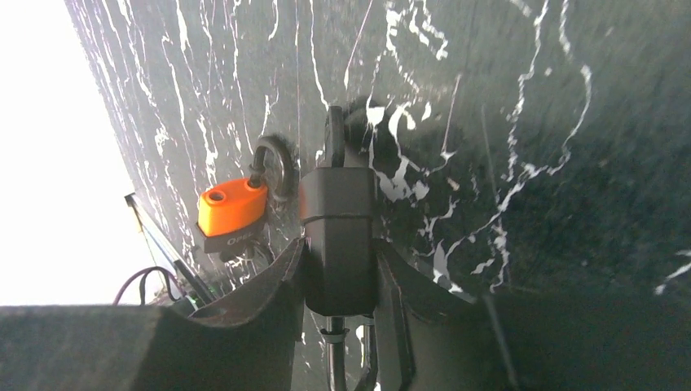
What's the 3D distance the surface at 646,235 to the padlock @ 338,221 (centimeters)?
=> ~8.6 centimeters
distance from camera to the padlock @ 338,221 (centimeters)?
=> Roughly 12.5 centimeters.
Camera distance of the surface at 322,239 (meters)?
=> Roughly 0.124 meters.
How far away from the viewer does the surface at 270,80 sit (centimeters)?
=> Its depth is about 18.2 centimeters.
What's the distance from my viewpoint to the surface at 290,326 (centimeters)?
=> 9.1 centimeters.
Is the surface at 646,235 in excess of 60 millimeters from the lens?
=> Yes.
